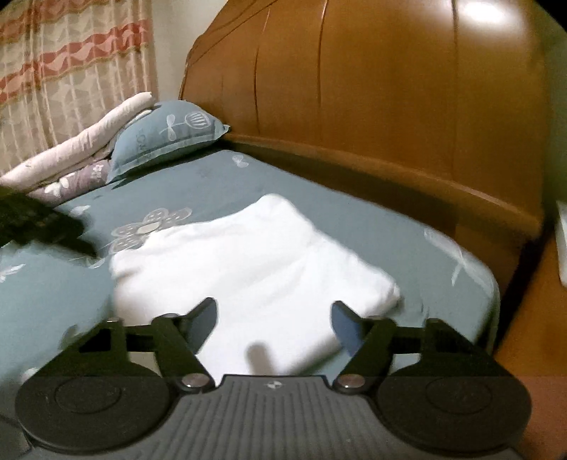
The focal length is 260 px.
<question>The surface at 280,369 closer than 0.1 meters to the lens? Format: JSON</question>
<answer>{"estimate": false}</answer>
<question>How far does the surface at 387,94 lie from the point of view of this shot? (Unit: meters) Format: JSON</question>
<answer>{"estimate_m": 0.303}</answer>
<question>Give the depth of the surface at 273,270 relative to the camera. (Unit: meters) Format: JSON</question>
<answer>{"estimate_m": 0.248}</answer>
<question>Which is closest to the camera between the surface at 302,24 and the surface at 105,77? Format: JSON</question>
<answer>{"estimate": "surface at 302,24"}</answer>
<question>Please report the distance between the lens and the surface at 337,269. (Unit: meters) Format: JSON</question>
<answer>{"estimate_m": 0.228}</answer>
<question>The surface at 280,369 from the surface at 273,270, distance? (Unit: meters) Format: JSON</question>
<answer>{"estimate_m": 0.102}</answer>
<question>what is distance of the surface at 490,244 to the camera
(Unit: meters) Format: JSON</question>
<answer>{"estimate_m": 0.227}</answer>
